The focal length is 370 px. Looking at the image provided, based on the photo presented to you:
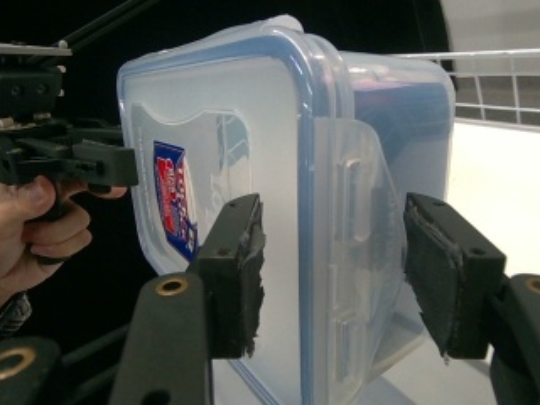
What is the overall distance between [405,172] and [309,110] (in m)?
0.056

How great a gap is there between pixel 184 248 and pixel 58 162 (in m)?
0.096

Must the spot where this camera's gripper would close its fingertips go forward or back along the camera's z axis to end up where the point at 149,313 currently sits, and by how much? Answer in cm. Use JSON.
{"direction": "back", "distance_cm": 4.9}

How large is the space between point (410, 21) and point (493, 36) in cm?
51.5

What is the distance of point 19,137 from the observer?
0.262 metres

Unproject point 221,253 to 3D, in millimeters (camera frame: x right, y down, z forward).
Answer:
(-9, 10, 73)

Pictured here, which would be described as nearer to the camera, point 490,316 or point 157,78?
point 490,316

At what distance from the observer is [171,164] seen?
0.211 m

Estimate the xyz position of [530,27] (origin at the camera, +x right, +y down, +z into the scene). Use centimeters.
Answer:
(105.9, -71.1, 139.3)

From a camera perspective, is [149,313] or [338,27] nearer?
[149,313]

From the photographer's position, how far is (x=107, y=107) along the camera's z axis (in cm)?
109.3

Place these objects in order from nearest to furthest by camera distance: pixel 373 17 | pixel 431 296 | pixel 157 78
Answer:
pixel 431 296 → pixel 157 78 → pixel 373 17

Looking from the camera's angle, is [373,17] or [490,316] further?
[373,17]

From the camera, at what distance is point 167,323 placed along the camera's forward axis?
0.059 metres

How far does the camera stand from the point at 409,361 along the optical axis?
33.4cm

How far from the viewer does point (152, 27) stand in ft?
3.576

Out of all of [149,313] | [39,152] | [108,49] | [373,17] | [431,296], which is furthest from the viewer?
[373,17]

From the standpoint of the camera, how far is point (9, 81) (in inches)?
10.24

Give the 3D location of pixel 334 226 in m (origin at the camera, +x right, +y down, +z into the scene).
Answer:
(0.016, 0.006, 0.091)

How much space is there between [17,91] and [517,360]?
1.044ft

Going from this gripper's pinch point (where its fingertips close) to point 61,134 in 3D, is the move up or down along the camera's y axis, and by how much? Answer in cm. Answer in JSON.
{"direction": "up", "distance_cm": 5.7}

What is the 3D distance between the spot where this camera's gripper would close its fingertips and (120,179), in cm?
16.4

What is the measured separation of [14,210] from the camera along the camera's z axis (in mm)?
258

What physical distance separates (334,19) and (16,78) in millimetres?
1359

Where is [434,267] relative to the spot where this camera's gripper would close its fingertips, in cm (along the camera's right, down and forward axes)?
(2.0, 0.9, -2.9)

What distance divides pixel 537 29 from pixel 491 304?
1.820 meters

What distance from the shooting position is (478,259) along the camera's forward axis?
68 mm
